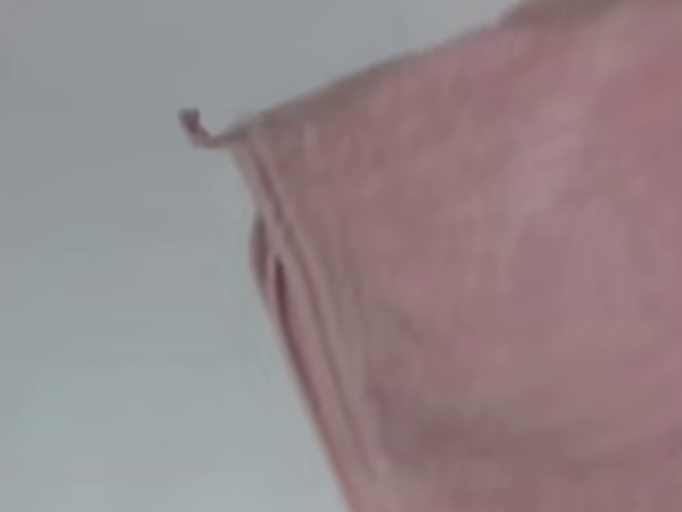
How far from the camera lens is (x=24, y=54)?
50.7cm

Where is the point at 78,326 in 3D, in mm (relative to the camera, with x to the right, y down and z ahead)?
(-88, 23, 469)

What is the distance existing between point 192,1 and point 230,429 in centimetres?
15.3

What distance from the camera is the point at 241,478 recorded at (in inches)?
17.40

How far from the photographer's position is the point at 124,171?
1.588 feet

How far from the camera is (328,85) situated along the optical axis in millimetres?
476

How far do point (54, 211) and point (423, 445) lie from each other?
15.9 centimetres

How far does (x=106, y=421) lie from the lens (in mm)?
457

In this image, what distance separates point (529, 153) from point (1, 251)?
181 millimetres

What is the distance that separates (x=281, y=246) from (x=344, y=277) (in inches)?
0.96

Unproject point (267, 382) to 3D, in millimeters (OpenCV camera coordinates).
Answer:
(-23, 40, 451)

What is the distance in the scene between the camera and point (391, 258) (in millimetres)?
438

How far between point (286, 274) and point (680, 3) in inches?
5.58

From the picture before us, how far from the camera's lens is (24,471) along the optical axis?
0.46 metres

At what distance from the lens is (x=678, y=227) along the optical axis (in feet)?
1.39

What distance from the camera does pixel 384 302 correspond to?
432 mm

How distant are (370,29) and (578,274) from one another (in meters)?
0.12

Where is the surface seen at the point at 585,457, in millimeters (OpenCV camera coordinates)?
(69, 57, 410)
